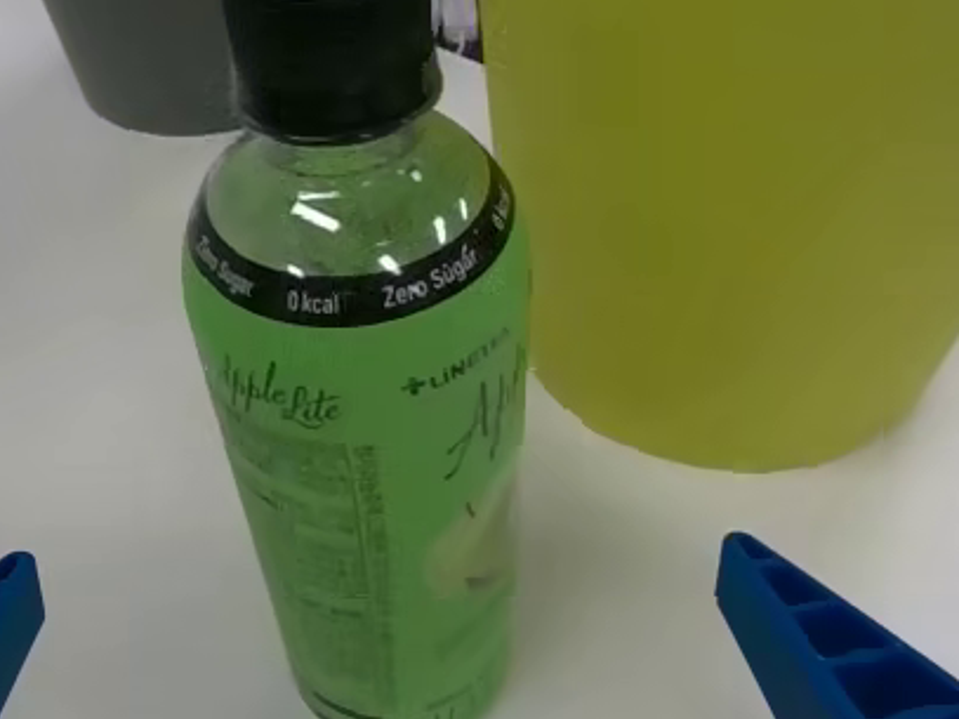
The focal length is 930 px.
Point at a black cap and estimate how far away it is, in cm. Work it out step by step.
Position in the image: (309, 29)
Opposite edges: (231, 41), (431, 20)
Span in the image = √((431 - 231)² + (41 - 20)²) = 201 px
Actual span ≈ 2.8 cm
Distance from the camera = focal length · actual span / span in the image = 930 · 2.8 / 201 = 13.0 cm
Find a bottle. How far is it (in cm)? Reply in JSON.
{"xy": [356, 302], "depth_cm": 14.1}
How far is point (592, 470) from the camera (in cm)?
31.3
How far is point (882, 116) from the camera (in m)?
0.199
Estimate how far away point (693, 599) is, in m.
0.275
